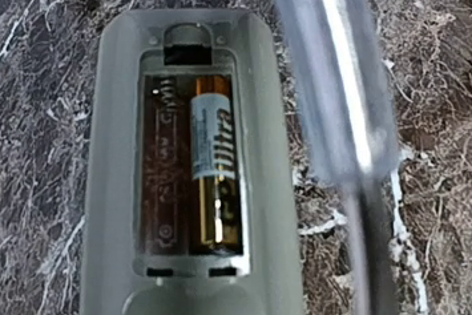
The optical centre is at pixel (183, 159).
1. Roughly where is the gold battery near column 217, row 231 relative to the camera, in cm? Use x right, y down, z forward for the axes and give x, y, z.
0.7, 1.5, 9.5
